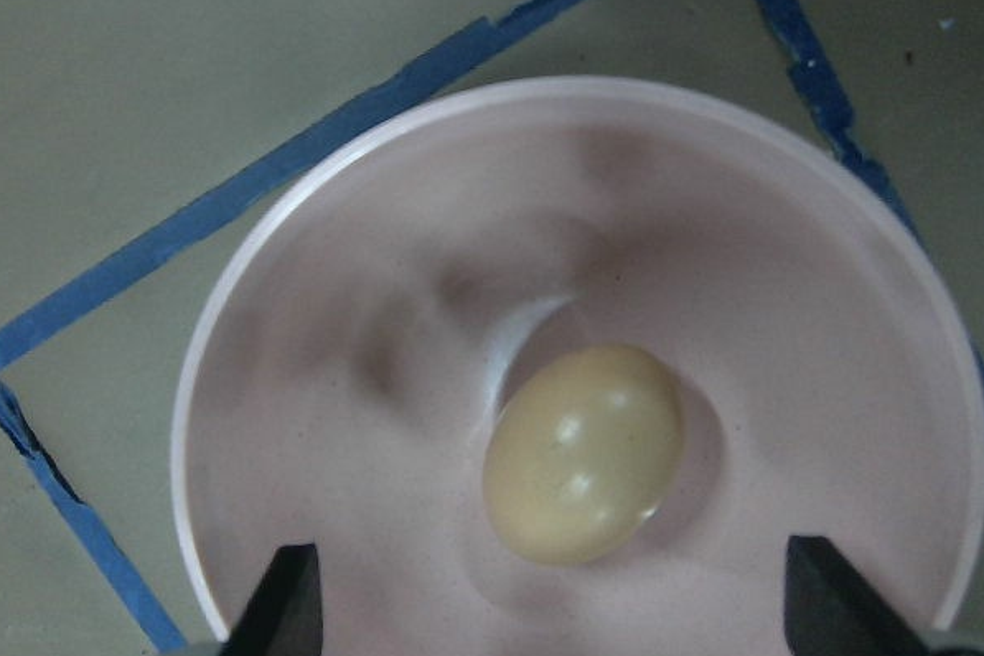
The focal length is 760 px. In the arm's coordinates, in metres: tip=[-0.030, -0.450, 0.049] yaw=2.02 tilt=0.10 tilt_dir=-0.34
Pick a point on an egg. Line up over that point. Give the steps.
Egg: pixel (587, 442)
Going straight down, the gripper lands at: (546, 527)
Offset right in the picture ≈ 0.009 m
Offset up in the picture ≈ 0.020 m
Picture right, in the arm's axes = (cos(yaw), sin(yaw)) = (cos(2.02), sin(2.02)) = (-0.434, 0.901)
Picture up, in the arm's axes = (-sin(yaw), cos(yaw)) = (-0.901, -0.434)
Move = offset right * picture right + offset up * picture up = 0.009 * (-0.434, 0.901) + 0.020 * (-0.901, -0.434) = (-0.022, -0.001) m
Target = tip + move = (-0.030, -0.450) + (-0.022, -0.001) = (-0.052, -0.451) m
Distance to move = sqrt((-0.022)^2 + (-0.001)^2) = 0.022 m
Lined up already (within 0.02 m)? 0.022 >= 0.02, so no
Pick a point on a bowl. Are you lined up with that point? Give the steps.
Bowl: pixel (510, 226)
Going straight down, the gripper lands at: (546, 527)
Offset right in the picture ≈ -0.009 m
Offset up in the picture ≈ 0.068 m
Picture right, in the arm's axes = (cos(yaw), sin(yaw)) = (cos(2.02), sin(2.02)) = (-0.434, 0.901)
Picture up, in the arm's axes = (-sin(yaw), cos(yaw)) = (-0.901, -0.434)
Move = offset right * picture right + offset up * picture up = -0.009 * (-0.434, 0.901) + 0.068 * (-0.901, -0.434) = (-0.057, -0.038) m
Target = tip + move = (-0.030, -0.450) + (-0.057, -0.038) = (-0.087, -0.488) m
Distance to move = sqrt((-0.057)^2 + (-0.038)^2) = 0.069 m
Lined up (within 0.02 m)? 0.069 >= 0.02, so no
